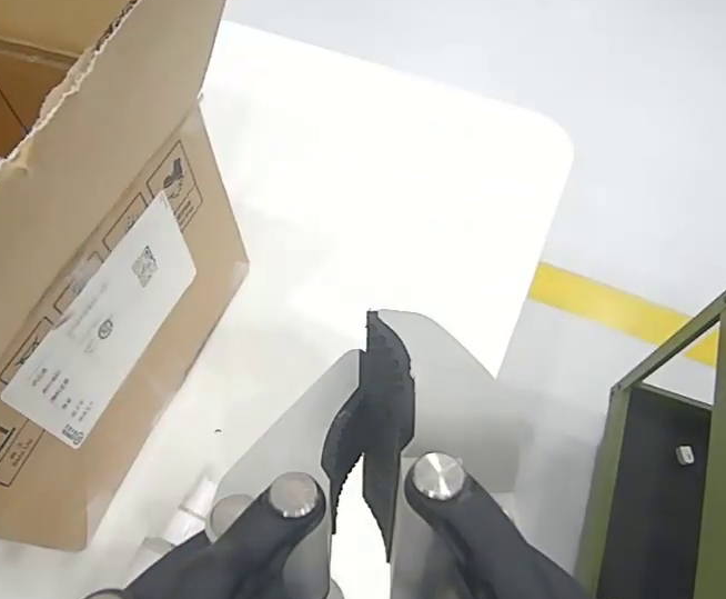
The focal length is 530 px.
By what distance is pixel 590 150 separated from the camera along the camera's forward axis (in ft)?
4.512

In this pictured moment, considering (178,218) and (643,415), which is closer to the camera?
(178,218)

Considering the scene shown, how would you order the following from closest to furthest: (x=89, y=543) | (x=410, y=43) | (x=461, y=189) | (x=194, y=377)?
(x=89, y=543), (x=194, y=377), (x=461, y=189), (x=410, y=43)

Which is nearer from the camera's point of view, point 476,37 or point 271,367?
point 271,367

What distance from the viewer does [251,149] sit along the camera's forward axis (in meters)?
0.494

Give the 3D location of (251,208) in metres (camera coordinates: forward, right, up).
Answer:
(0.461, -0.099, 0.074)

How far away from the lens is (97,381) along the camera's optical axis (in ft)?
0.934

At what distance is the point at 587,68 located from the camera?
1535 millimetres

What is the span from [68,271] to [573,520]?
946mm

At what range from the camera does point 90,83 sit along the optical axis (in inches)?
6.68

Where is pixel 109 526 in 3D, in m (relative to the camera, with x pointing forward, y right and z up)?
(0.332, -0.168, -0.148)

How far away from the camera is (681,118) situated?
4.760ft

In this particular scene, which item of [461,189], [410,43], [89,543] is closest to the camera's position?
[89,543]

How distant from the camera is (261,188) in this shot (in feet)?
1.550

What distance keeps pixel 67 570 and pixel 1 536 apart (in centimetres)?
8.8

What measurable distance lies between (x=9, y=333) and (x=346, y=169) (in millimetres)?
330

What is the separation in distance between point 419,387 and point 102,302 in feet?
0.712

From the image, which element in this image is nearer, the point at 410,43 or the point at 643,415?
the point at 643,415

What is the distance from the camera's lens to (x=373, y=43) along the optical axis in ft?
5.086

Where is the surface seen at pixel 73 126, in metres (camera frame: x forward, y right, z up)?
(0.173, -0.092, 0.054)

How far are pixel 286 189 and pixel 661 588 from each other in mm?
783

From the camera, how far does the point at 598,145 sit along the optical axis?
1.387 metres

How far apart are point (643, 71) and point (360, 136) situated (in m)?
1.395
